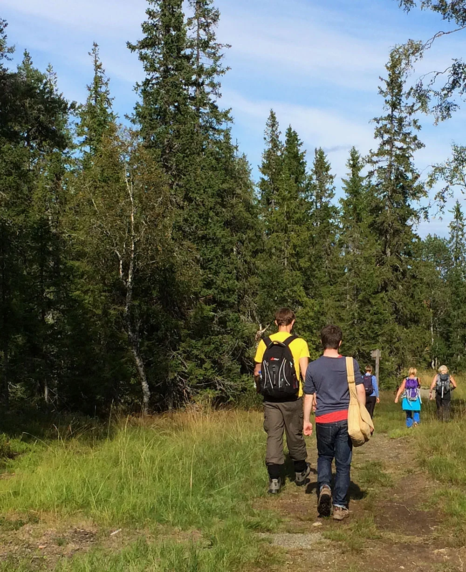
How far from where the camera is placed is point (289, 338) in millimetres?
6375

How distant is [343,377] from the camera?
18.1 feet

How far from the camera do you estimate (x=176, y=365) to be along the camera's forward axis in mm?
22219

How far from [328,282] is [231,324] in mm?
17262

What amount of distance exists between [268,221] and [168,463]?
25840 millimetres

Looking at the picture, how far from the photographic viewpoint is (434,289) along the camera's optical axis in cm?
6106

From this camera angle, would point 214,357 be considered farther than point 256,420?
Yes

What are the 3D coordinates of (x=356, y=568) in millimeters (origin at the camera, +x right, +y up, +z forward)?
(877, -2007, 4105)

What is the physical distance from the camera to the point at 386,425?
527 inches

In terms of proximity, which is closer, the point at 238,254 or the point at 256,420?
the point at 256,420

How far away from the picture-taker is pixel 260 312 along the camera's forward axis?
2570cm

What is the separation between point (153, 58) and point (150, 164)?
813 centimetres

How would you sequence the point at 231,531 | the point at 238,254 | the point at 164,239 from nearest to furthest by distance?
the point at 231,531
the point at 164,239
the point at 238,254

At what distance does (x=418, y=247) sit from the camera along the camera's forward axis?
3744cm

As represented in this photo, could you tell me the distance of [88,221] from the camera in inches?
760

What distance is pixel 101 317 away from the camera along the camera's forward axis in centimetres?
2025

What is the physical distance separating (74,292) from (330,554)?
15.8 metres

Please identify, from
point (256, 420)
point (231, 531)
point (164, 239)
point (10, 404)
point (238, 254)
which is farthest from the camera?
point (238, 254)

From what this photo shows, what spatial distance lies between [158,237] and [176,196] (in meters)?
3.65

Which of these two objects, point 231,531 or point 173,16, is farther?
point 173,16

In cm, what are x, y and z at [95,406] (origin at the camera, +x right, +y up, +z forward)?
(-472, -415, 1988)

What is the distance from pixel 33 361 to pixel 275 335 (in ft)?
43.9

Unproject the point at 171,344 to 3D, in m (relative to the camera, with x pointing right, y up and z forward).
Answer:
(-2.44, -2.33, 22.83)
